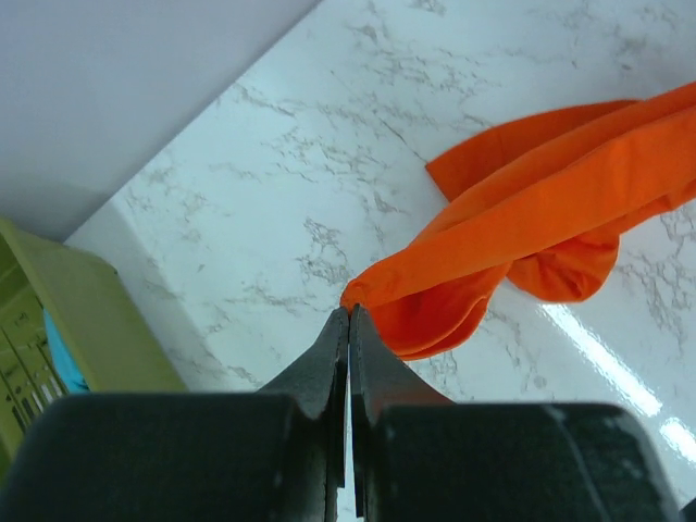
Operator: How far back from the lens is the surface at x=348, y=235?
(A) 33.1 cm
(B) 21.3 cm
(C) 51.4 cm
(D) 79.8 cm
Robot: (C) 51.4 cm
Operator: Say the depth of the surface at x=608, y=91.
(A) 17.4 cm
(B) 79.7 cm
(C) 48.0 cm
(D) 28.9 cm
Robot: (C) 48.0 cm
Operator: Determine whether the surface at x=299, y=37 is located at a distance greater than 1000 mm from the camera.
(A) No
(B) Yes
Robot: (A) No
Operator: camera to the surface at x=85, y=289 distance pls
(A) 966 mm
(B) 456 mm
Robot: (B) 456 mm
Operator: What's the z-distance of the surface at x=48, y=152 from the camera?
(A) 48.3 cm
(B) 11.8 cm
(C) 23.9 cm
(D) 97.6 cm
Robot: (A) 48.3 cm
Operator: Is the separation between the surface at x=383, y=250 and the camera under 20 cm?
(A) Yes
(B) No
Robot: (B) No
